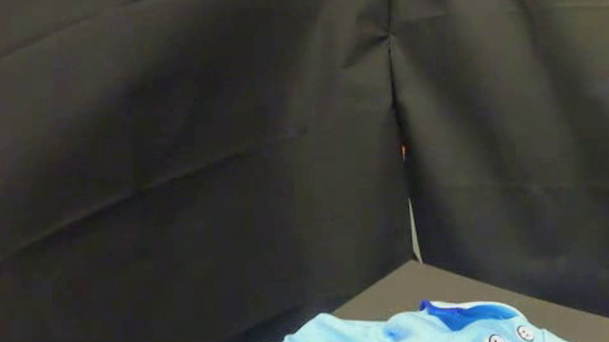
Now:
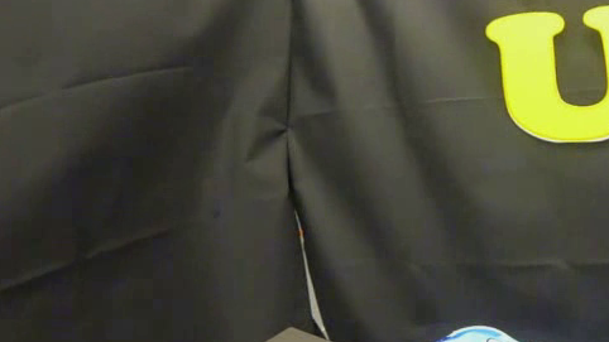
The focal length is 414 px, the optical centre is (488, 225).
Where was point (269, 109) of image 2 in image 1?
[369, 14]
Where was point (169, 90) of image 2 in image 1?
out of view
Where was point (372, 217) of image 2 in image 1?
[490, 134]
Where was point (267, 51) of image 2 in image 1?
out of view
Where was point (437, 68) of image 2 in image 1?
out of view
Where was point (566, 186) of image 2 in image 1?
out of view
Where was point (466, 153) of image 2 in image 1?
[604, 65]
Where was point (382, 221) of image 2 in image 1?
[502, 139]
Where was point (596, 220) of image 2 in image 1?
out of view
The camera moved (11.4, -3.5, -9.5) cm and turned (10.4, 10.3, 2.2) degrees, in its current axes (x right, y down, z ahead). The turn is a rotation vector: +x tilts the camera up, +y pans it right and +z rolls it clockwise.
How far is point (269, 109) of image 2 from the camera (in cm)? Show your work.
Same point in image 1: (369, 14)
Lens distortion: too large to triangulate
Estimated depth ~ 80.2 cm
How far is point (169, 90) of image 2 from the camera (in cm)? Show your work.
Same point in image 1: out of view, so can't triangulate
Estimated depth ~ 59.9 cm
